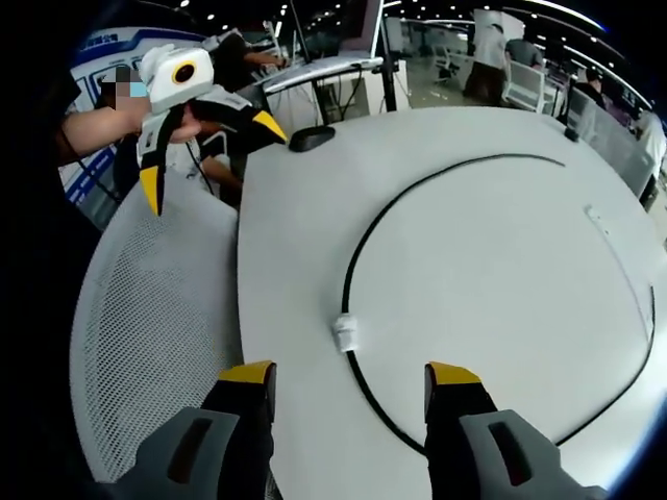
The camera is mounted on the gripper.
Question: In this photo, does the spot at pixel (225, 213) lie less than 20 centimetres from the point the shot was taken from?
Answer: No

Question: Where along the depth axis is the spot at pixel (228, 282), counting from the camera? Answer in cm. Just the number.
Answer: 26.1

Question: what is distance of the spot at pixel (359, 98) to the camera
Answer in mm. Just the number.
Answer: 1701

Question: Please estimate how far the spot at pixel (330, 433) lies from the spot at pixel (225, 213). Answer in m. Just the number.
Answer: 0.325

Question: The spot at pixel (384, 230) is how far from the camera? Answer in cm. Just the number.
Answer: 24.7

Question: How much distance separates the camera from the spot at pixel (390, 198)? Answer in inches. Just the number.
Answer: 10.8

